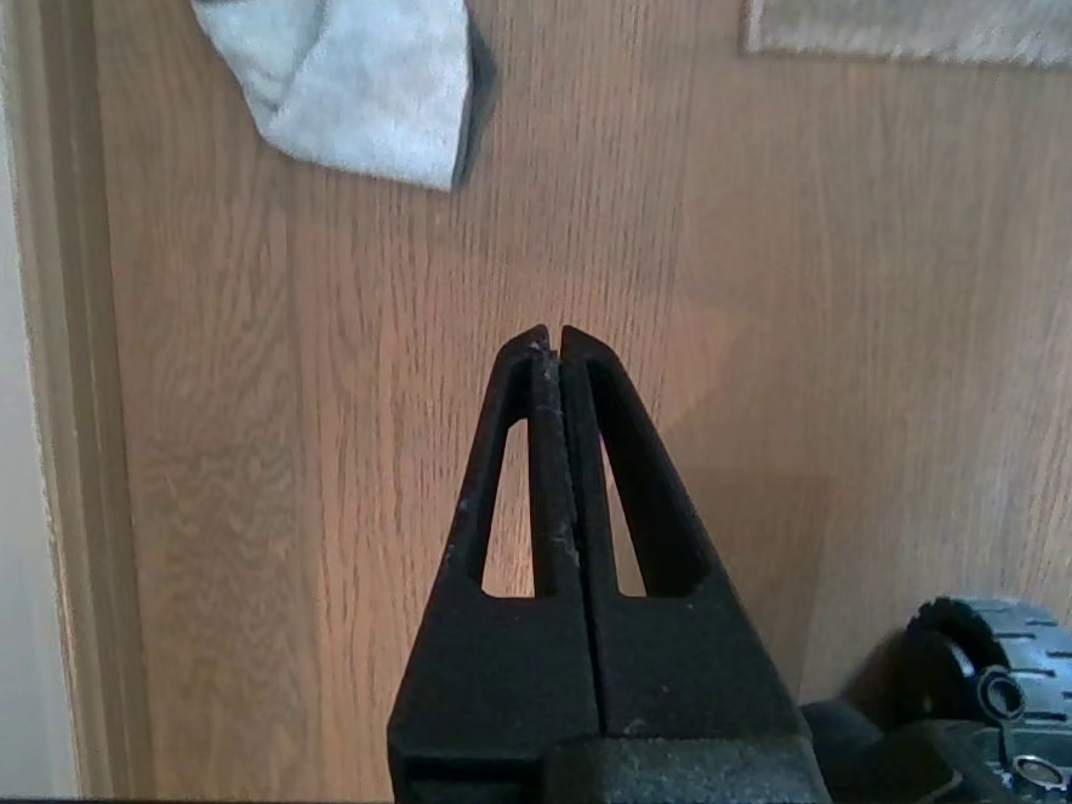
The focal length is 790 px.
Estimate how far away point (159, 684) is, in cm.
60.8
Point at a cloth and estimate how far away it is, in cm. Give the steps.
Location: (360, 62)
Endpoints: (229, 69), (473, 69)
Apparent size = 473 - 229 = 244 px
Real size ~ 14.4 cm
Depth = focal length * real size / apparent size = 790 * 14.4 / 244 = 46.6 cm
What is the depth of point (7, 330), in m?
0.44
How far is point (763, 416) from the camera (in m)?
0.55
